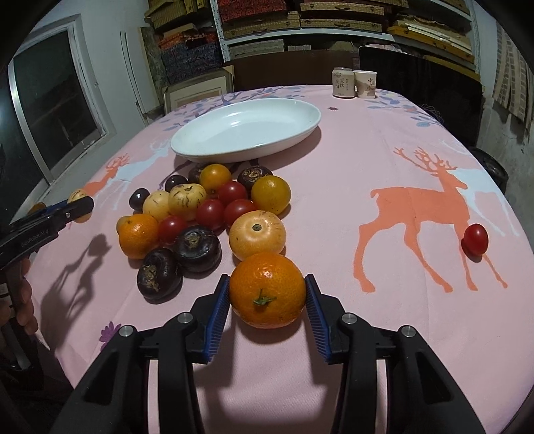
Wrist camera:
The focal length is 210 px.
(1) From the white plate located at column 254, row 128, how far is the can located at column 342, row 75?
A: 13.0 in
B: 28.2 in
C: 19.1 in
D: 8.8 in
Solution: A
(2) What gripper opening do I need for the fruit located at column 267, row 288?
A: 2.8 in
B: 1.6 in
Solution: B
